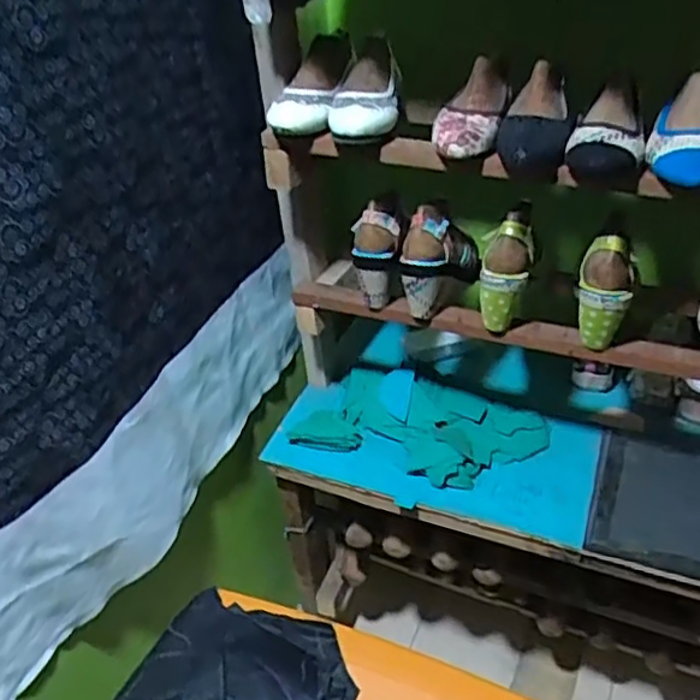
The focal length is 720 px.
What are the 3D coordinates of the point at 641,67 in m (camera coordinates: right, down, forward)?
(0.325, -0.314, 0.806)

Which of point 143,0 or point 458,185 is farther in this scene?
point 458,185

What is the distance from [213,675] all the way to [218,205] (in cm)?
60.6

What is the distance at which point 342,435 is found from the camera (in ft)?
3.95

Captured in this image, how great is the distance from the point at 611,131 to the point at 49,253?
0.62 metres

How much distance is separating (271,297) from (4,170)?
581 mm

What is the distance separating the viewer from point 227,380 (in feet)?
3.80

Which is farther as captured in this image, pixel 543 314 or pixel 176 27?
pixel 543 314

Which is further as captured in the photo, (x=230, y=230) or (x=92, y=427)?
(x=230, y=230)

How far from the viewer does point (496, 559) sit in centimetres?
121.0

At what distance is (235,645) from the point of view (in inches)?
31.64

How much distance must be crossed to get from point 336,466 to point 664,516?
49.5 cm

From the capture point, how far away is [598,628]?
134.6cm

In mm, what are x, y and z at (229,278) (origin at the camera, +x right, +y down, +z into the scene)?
(-182, -108, 1091)

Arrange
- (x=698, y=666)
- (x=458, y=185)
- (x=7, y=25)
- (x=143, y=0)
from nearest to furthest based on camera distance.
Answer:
(x=7, y=25) → (x=143, y=0) → (x=458, y=185) → (x=698, y=666)

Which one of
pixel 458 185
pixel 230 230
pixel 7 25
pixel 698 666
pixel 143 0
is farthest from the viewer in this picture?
pixel 698 666

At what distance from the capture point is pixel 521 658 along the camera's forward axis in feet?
5.16

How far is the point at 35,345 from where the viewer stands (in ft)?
2.48

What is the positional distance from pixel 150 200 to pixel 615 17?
548 mm

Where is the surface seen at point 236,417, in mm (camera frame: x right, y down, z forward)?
(-190, 113, 1208)

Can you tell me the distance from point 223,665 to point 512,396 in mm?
739

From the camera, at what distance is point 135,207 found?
86.6 cm

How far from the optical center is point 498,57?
2.867ft
